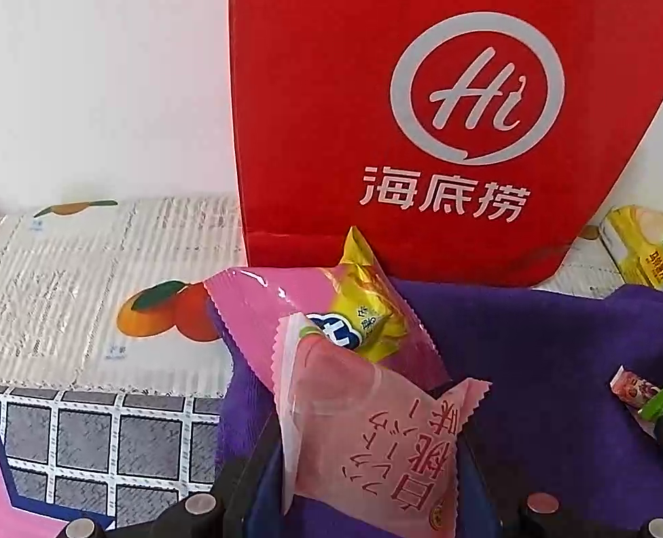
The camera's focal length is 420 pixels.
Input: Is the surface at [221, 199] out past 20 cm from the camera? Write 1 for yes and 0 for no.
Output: 1
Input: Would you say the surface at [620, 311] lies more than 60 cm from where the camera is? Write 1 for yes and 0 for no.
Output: 0
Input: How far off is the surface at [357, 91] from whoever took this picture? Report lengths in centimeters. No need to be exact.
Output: about 18 cm
